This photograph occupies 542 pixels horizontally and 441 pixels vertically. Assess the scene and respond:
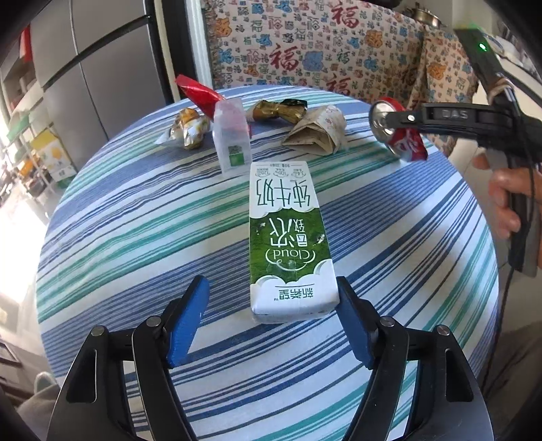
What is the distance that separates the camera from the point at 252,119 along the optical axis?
0.29 metres

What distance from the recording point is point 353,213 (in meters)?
0.19

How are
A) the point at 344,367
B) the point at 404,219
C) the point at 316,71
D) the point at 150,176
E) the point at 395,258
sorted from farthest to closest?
the point at 316,71
the point at 150,176
the point at 404,219
the point at 395,258
the point at 344,367

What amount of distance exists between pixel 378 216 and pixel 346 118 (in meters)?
0.23

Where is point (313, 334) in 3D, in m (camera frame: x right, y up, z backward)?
(0.029, -0.075, -0.128)

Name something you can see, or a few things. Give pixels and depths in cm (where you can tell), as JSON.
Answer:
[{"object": "crumpled snack bag", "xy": [186, 130], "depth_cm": 22.9}, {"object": "fridge", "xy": [102, 84]}, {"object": "red wrapper", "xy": [199, 93], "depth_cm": 20.0}, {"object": "patterned cloth-covered bench", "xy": [305, 50], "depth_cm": 62.2}, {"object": "clear plastic box", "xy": [232, 142]}, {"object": "folded paper packet", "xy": [318, 130], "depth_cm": 21.9}]

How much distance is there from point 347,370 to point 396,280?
0.274 ft

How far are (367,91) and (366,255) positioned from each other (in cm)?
95.4

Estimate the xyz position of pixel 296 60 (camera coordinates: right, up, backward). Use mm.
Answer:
(110, 670, -665)

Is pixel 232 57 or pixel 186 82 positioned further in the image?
pixel 232 57

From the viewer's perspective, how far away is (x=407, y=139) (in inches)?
6.86

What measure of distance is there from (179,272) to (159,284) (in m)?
0.02

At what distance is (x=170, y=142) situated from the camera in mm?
236

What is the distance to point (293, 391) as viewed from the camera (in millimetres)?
104

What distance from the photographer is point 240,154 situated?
0.21 metres

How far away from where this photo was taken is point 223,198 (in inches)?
8.10

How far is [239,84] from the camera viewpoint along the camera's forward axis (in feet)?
2.47

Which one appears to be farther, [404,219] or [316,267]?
[404,219]
